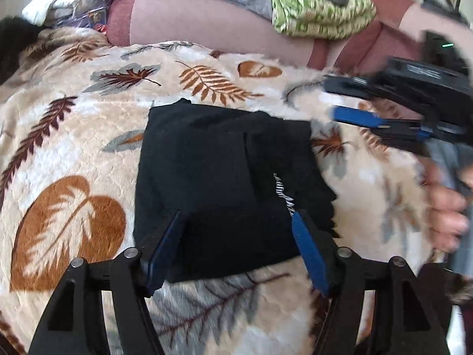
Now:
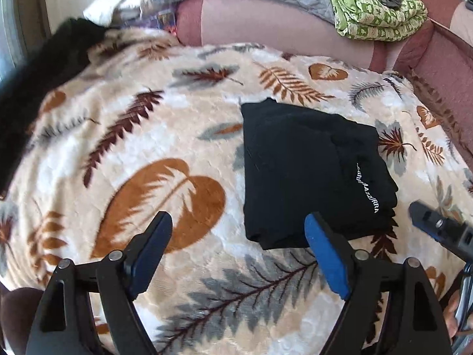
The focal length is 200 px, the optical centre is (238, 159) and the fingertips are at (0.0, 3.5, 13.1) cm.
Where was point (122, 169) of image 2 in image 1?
[29, 190]
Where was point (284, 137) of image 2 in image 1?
[186, 144]
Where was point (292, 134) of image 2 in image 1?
[198, 140]
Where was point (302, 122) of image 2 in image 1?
[212, 124]
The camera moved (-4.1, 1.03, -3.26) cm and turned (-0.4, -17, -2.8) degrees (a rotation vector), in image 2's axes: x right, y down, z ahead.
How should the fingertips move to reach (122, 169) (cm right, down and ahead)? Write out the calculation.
In image 1: (29, 190)
Lens distortion: too large to triangulate
Depth by eye ≈ 22.0 cm
Right of the camera ≈ -14.5 cm
Down from the camera ≈ 1.2 cm
Offset = (right, down, depth) - fingertips = (-14.5, 1.2, 22.0) - (0.0, 3.5, 13.1) = (-14.5, -2.3, 8.9) cm
Between the fingers? no
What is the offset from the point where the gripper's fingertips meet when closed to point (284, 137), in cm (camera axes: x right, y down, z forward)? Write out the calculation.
In image 1: (186, 144)
Lens distortion: small
With the camera's turn undone = (186, 144) rotated by (0.4, 17, 2.8) degrees = (247, 142)
Disparity in x = 247 - 284 = -37 px
Pixels from centre = 247 - 238 = 9 px
Depth = (focal length * move right - pixels from centre * move ahead) / disparity = (200 * (-4.1) - 9 * (-3.26)) / (-37) = (-820 - (-29.34)) / (-37) = -790.66 / (-37) = 21.4 cm
Right of the camera = (x - centre x) * depth / focal length = (284 - 238) * 21.4 / 200 = 4.9 cm
Down from the camera = (y - centre y) * depth / focal length = (137 - 159) * 21.4 / 200 = -2.4 cm
Offset = (right, down, depth) - fingertips = (4.9, -2.4, 21.4) - (0.0, 3.5, 13.1) = (4.9, -5.9, 8.3) cm
Between the fingers? no
